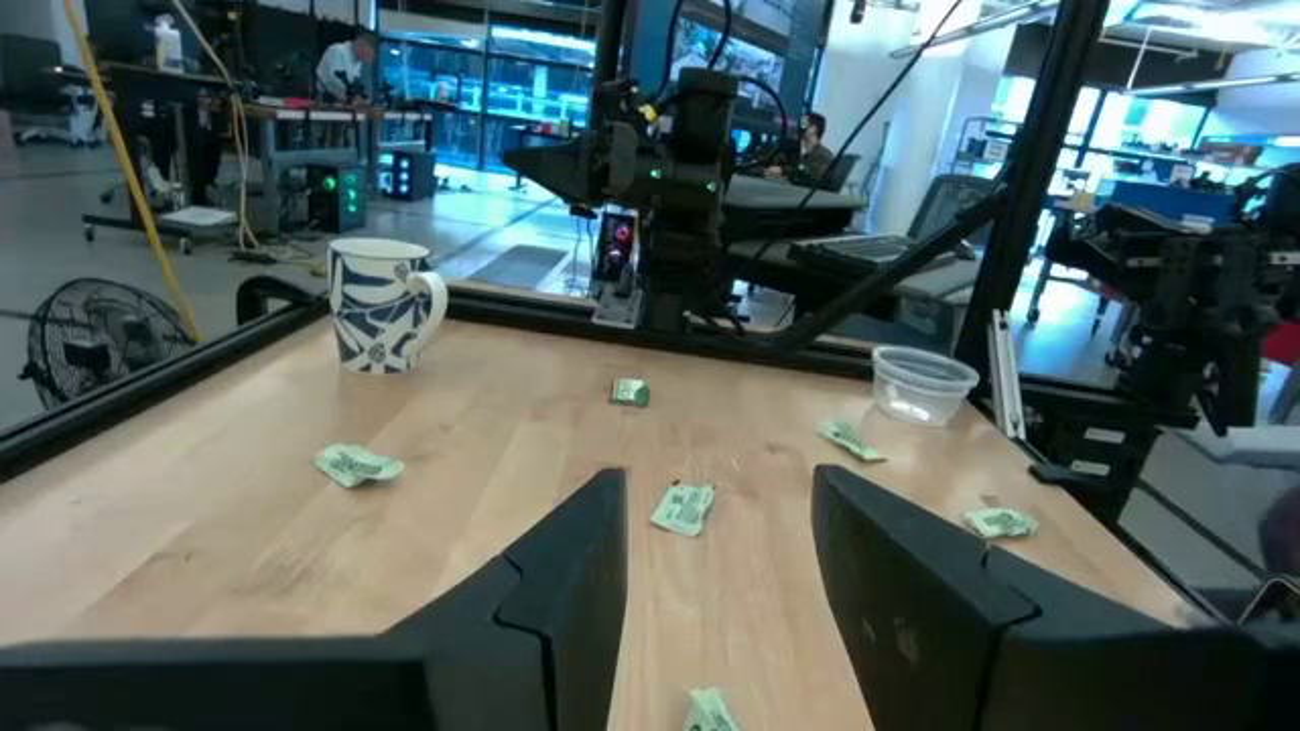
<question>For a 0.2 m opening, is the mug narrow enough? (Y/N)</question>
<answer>Y.</answer>
